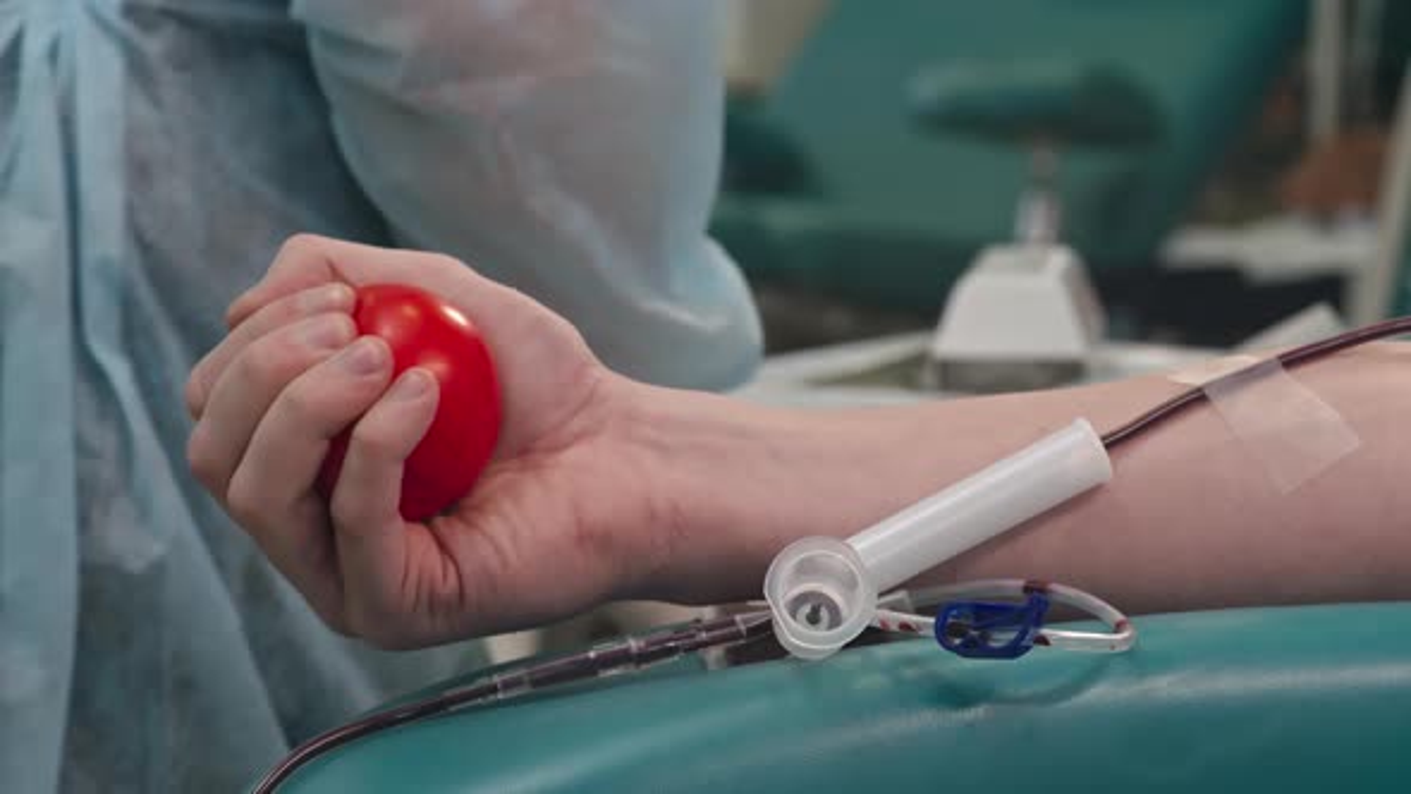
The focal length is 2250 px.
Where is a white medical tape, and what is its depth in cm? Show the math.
Location: (1280, 422)
Endpoints: (1173, 379), (1335, 462)
Size in the image = √((1335 - 1173)² + (462 - 379)²) = 182 px
Physical size ≈ 4.5 cm
Distance = focal length × physical size / size in the image = 2250 × 4.5 / 182 = 55.6 cm
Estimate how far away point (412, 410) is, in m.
0.483
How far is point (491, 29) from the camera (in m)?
0.624
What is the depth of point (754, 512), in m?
0.554
